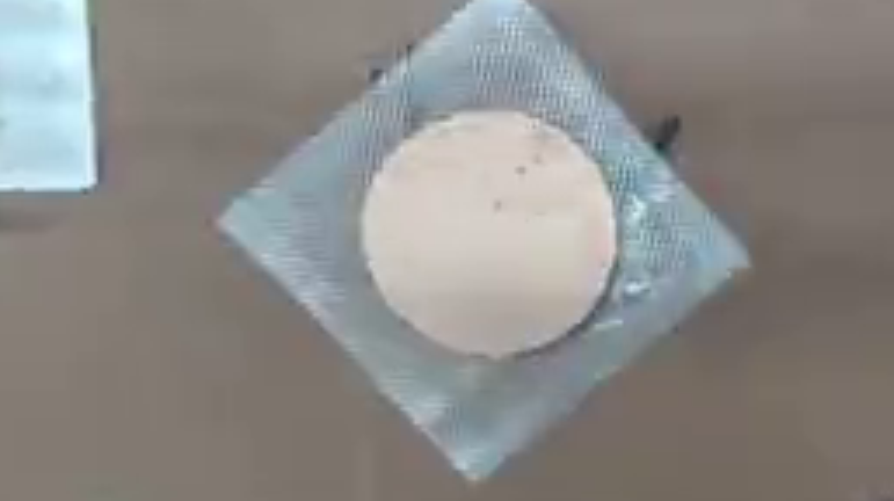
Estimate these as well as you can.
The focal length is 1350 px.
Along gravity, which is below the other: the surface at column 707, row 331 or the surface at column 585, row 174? surface at column 707, row 331
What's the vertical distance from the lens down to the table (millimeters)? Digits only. 554
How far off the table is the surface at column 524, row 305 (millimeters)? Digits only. 128
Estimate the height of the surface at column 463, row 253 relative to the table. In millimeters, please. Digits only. 127
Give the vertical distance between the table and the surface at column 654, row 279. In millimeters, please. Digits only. 124
